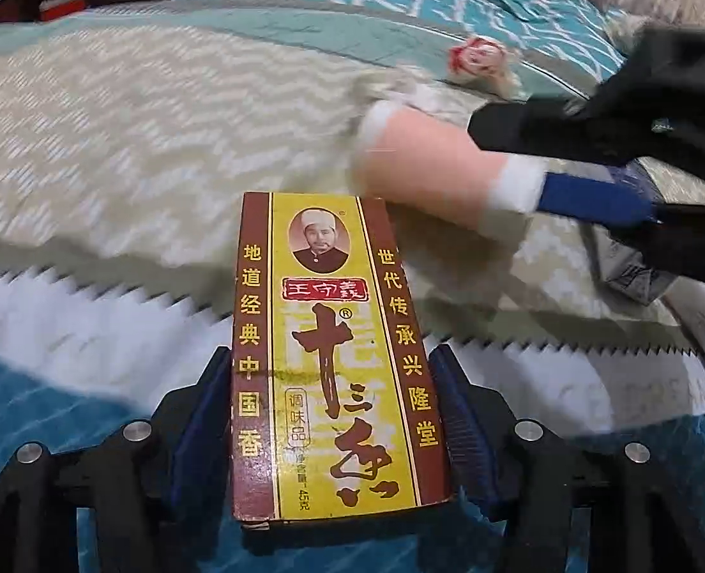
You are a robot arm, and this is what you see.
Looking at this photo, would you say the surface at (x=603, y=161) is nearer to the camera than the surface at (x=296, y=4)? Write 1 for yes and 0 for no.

1

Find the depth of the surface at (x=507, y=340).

0.166 m

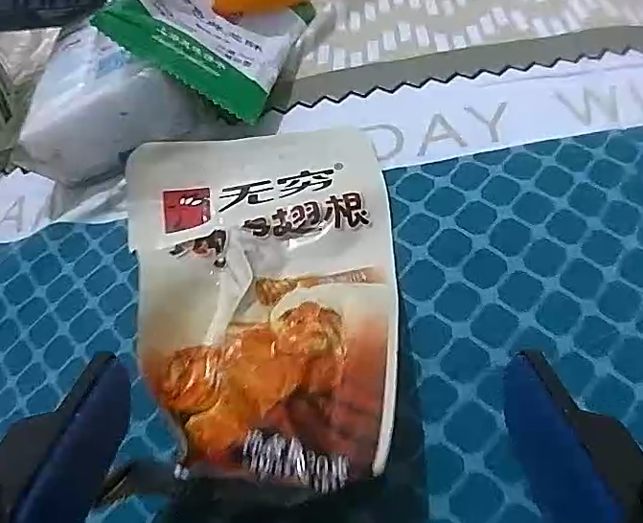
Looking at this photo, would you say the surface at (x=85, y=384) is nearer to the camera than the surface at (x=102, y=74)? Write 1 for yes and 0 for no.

1

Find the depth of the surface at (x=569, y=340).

0.128 m

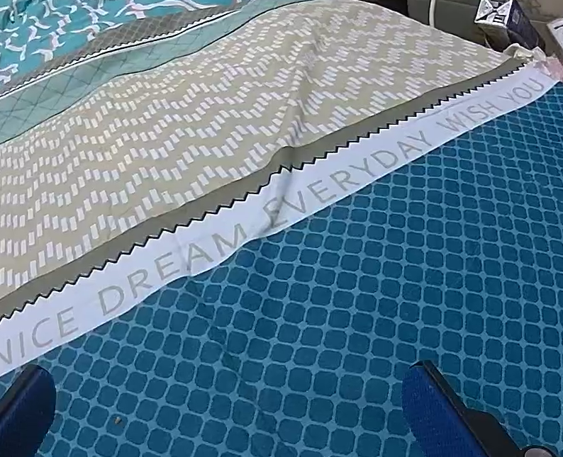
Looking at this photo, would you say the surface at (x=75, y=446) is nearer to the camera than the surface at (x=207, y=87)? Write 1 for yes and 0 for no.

1

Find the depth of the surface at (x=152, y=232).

0.272 m

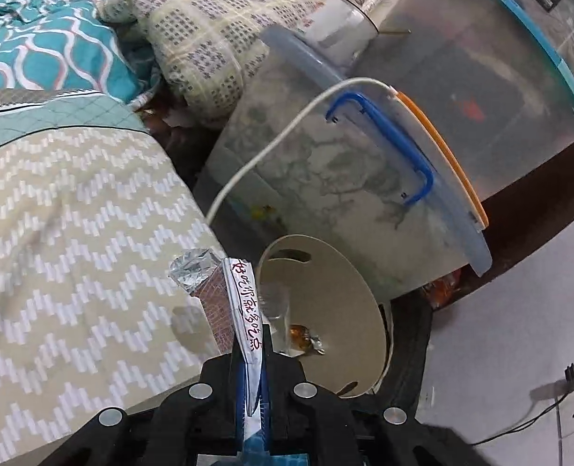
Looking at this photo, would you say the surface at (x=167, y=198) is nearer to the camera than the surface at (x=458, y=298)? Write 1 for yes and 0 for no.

1

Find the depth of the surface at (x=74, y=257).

0.173 m

